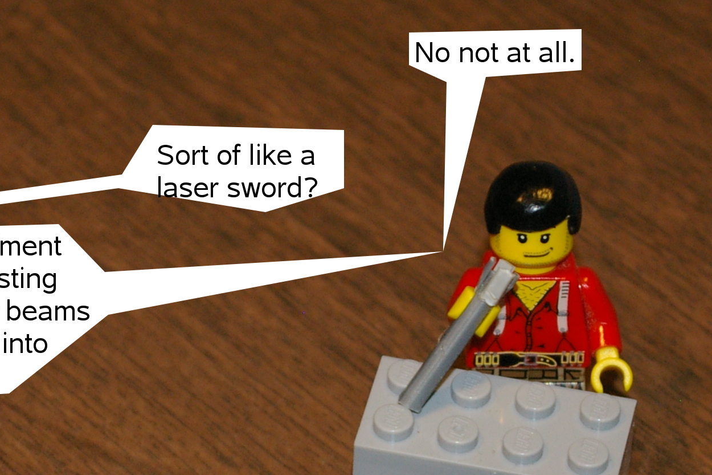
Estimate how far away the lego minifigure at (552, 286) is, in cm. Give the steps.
Edge pixels: (514, 163), (578, 389)
Physical size ≈ 2.9 cm
Size in pixels = √((578 - 514)² + (389 - 163)²) = 235 px
Focal length ≈ 3900 px
Distance = focal length × physical size / size in pixels = 3900 × 2.9 / 235 = 48.1 cm
